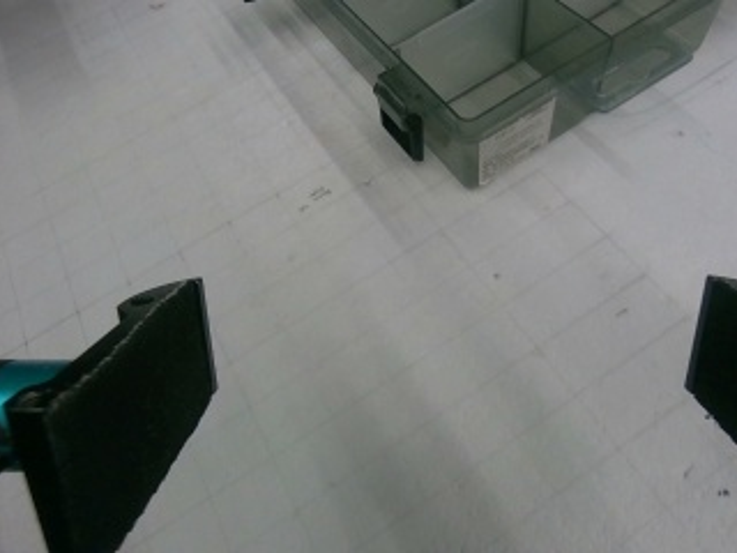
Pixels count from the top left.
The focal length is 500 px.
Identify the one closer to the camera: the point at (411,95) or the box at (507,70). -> Pretty sure it's the point at (411,95).
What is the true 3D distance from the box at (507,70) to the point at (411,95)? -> Approximately 0.067 meters.
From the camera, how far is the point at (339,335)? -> Looks like 0.185 meters.
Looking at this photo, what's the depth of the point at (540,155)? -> Close to 0.203 meters.
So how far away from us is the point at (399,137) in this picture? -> 0.208 meters, roughly.
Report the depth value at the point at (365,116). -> I'd say 0.232 meters.
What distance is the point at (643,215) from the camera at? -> Maybe 0.182 meters.
